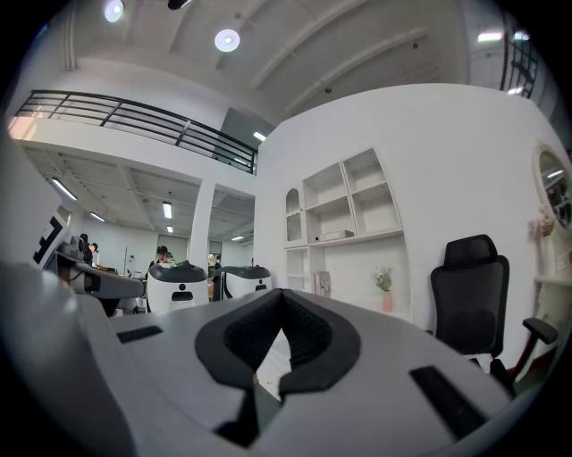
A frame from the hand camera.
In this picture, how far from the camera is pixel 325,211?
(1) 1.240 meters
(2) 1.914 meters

1

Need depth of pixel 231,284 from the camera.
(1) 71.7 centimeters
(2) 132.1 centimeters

2

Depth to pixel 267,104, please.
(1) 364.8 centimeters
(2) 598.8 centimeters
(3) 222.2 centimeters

1

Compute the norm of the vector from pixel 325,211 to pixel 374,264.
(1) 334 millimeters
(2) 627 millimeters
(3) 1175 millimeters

2

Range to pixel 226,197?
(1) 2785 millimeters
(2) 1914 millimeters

1

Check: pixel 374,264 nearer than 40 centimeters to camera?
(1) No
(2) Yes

1

